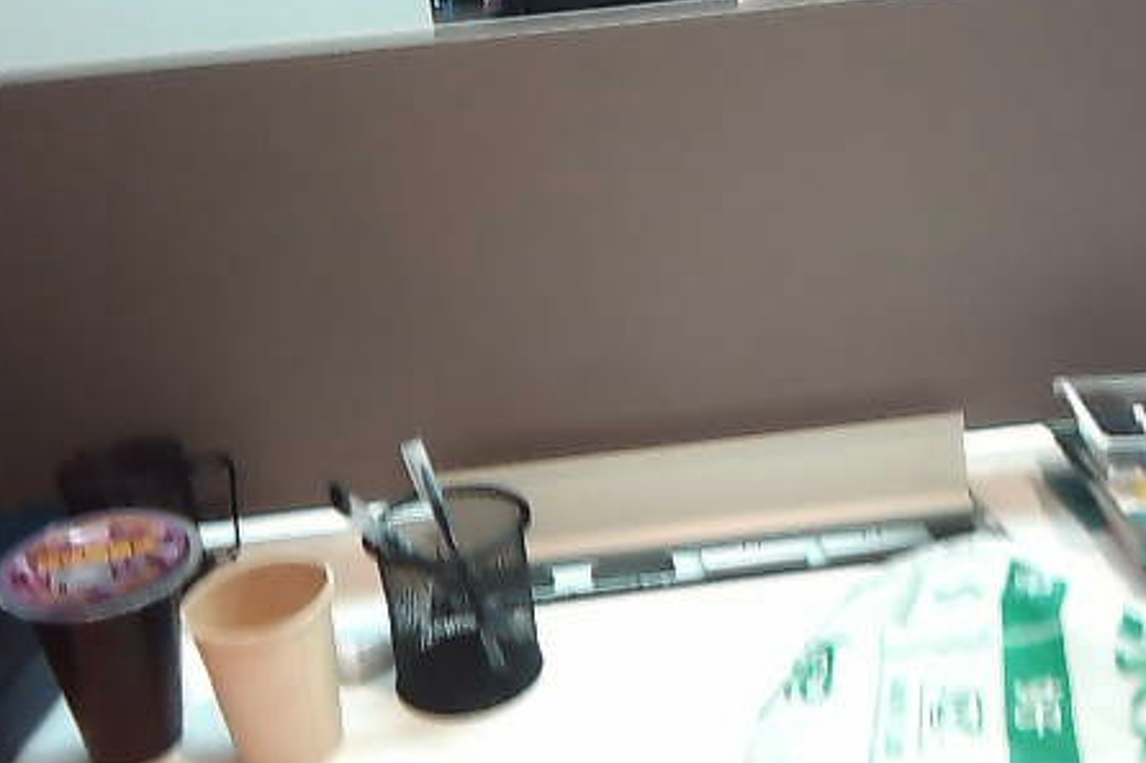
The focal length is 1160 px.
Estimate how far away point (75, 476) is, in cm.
75.6
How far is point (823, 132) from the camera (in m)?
0.753
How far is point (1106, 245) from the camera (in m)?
0.798
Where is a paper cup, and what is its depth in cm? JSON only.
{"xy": [258, 620], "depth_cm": 60.7}
